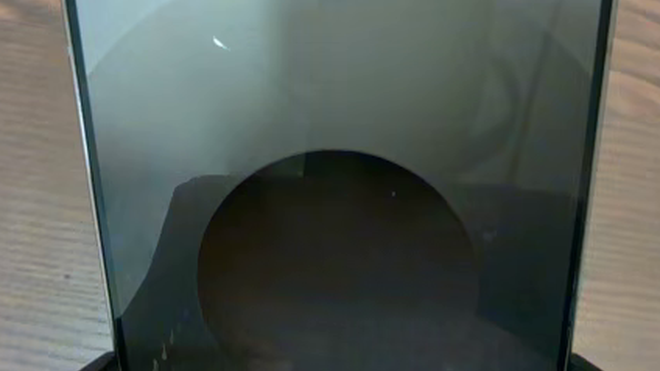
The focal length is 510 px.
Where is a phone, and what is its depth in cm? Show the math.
Position in the image: (341, 91)
Endpoints: (95, 212), (586, 212)
Size in pixels = 586 − 95 = 491 px
Real size ≈ 7.8 cm
Distance from the camera = focal length × real size ÷ size in pixels = 510 × 7.8 ÷ 491 = 8.1 cm
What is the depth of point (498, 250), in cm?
7.9
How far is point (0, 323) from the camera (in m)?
0.211
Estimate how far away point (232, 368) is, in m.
0.088
